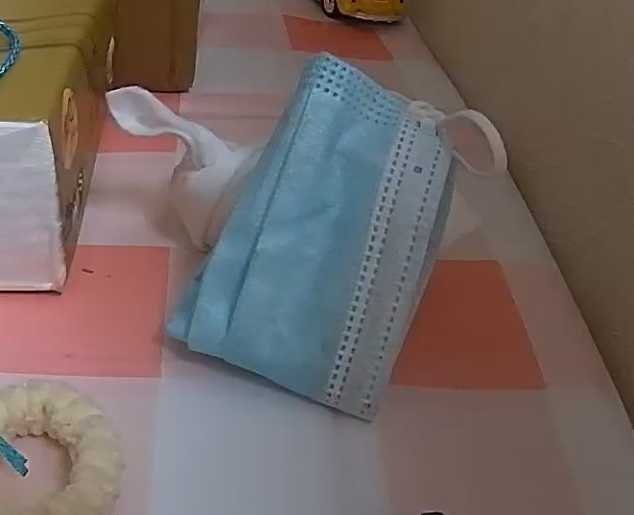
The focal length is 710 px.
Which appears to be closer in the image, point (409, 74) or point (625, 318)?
point (625, 318)

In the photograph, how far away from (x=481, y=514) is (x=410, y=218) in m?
0.07

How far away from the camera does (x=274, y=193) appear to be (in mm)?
175

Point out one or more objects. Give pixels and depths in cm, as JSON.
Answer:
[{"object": "white cloth", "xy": [195, 172], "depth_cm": 20.6}, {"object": "cream scrunchie", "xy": [31, 483], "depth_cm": 14.6}, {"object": "tissue pack", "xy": [36, 200], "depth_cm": 17.7}]

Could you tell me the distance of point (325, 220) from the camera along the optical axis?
174 mm

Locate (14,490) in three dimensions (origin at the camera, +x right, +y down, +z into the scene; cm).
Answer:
(-6.7, 5.2, 14.3)

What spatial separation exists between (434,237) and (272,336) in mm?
47

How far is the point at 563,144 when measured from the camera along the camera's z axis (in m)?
0.27

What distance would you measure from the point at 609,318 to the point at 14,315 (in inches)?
7.46

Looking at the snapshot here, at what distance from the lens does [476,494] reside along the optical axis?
0.550 feet

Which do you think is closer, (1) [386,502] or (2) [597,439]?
(1) [386,502]

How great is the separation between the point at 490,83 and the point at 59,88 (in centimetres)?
21.7

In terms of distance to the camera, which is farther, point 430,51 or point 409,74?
point 430,51

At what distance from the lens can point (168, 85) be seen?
0.30 metres

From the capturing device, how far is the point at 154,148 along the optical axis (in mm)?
269

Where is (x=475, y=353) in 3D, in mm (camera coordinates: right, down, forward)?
(47, 27, 207)

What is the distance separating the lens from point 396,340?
0.17 meters

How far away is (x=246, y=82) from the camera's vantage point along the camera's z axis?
32.5cm
